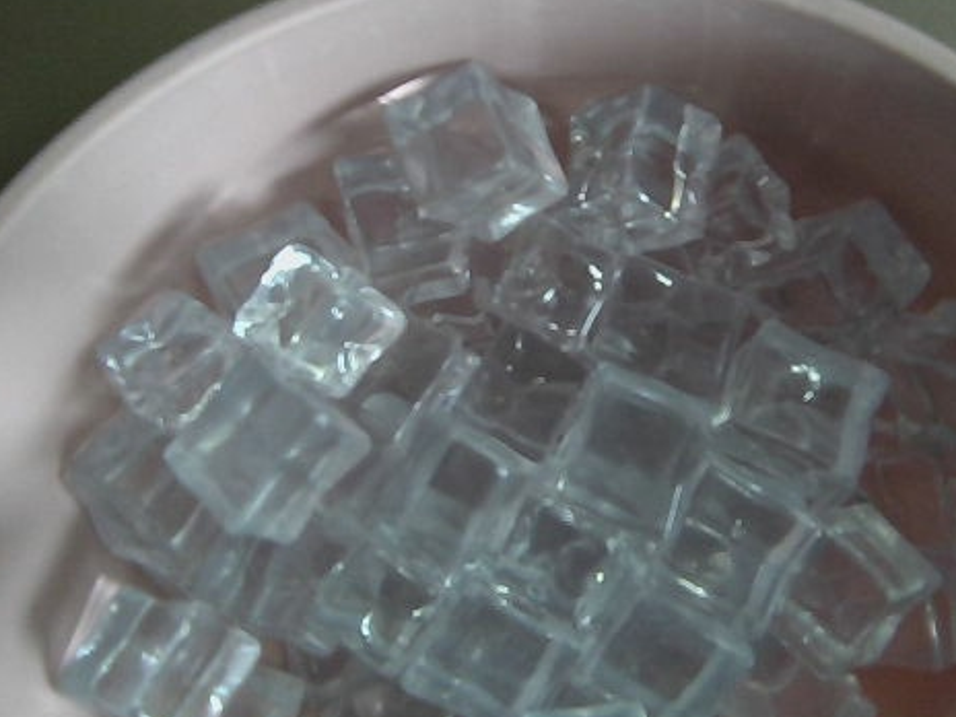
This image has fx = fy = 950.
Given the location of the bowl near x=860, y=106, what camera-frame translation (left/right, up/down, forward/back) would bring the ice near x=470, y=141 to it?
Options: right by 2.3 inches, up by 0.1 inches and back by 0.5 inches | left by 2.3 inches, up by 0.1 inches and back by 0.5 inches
right by 2.3 inches, up by 0.1 inches and back by 0.5 inches
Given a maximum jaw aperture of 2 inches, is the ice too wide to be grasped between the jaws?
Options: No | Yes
No
